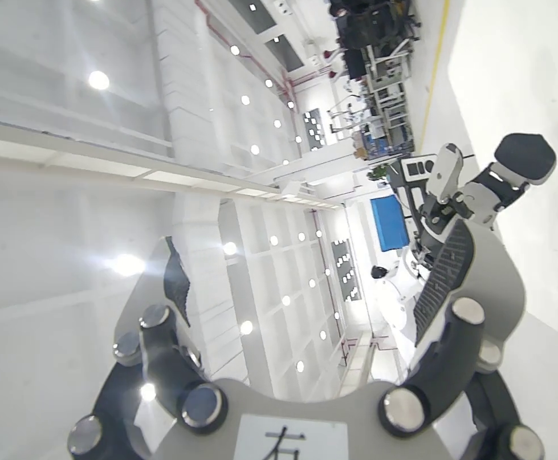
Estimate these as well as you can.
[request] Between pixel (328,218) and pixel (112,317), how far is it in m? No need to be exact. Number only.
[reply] 6.3
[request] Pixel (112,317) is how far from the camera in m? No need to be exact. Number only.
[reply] 3.2
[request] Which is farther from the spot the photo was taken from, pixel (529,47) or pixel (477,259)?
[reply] pixel (529,47)
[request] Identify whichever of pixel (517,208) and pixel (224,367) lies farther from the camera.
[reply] pixel (224,367)
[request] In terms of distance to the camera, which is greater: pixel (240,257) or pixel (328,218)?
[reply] pixel (328,218)
